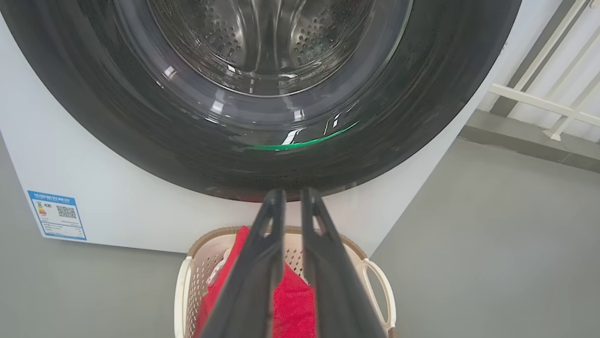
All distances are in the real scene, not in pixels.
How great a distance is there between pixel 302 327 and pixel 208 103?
12.37 inches

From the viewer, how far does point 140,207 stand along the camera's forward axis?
458 mm

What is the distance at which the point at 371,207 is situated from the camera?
1.633ft

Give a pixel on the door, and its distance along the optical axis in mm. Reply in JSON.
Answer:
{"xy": [453, 88], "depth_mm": 317}

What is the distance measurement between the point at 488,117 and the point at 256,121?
1.355m

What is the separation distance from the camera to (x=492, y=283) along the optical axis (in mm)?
722

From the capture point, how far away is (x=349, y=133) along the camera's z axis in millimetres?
365

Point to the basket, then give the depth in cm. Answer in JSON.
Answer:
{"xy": [372, 269], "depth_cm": 48.6}

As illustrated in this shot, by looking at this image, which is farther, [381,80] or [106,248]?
[106,248]

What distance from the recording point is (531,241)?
0.881m

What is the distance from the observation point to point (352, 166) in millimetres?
386

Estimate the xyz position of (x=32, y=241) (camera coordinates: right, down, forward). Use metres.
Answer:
(-0.462, 0.127, 0.499)

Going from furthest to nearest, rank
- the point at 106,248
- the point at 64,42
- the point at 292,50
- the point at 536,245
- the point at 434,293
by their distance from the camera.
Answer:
the point at 536,245 → the point at 434,293 → the point at 106,248 → the point at 292,50 → the point at 64,42

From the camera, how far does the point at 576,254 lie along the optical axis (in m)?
0.888

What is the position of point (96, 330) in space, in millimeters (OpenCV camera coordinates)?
(-298, 237, 438)

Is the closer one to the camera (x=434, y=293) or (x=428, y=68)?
(x=428, y=68)

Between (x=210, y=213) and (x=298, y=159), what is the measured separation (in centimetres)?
18.8

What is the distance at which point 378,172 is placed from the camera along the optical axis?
391 millimetres

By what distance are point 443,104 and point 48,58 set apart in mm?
406
